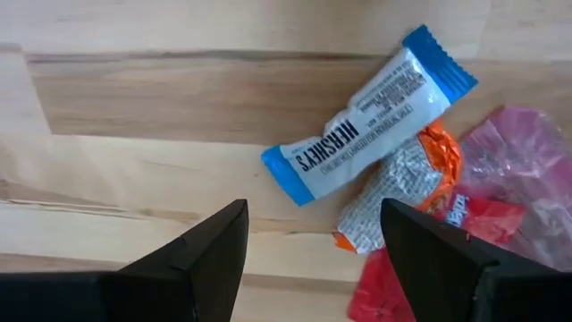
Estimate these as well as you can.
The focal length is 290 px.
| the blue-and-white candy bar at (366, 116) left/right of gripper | right |
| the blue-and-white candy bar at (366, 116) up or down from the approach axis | up |
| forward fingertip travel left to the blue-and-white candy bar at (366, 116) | 0.019 m |
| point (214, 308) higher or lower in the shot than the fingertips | lower |
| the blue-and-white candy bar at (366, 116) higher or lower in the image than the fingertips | higher |
